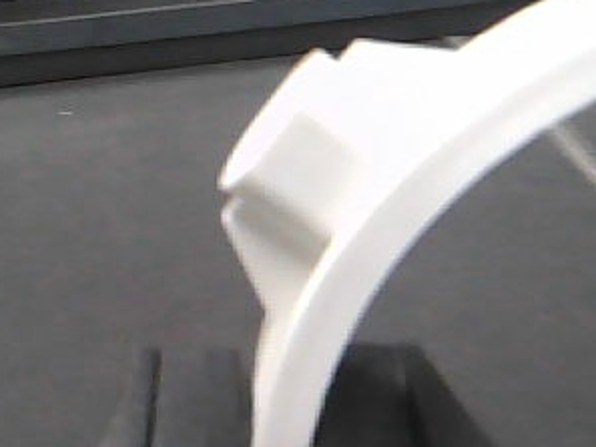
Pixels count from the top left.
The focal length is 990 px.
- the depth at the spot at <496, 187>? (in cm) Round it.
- 87 cm.
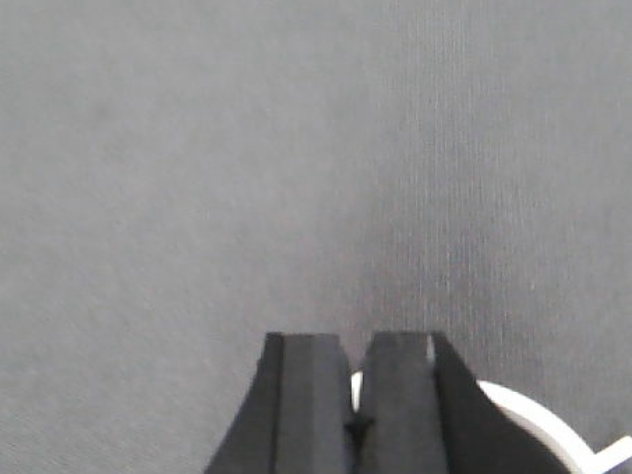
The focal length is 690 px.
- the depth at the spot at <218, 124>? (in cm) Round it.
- 36 cm.
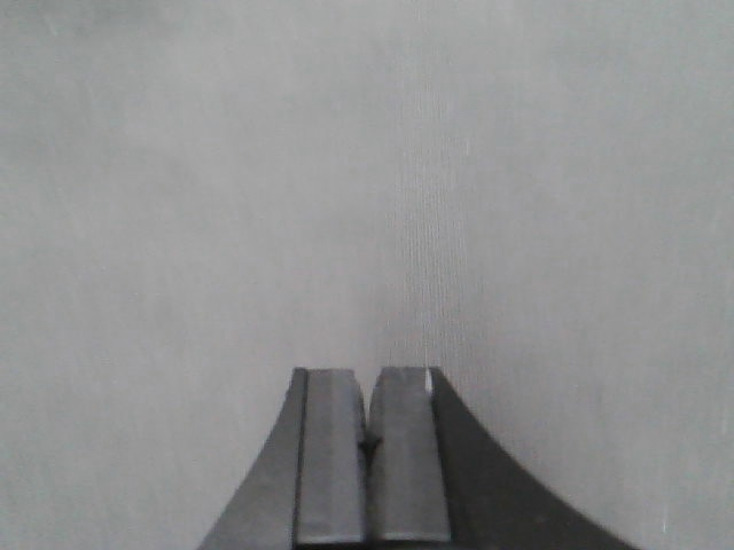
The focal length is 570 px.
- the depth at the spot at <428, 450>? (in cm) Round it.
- 9 cm.
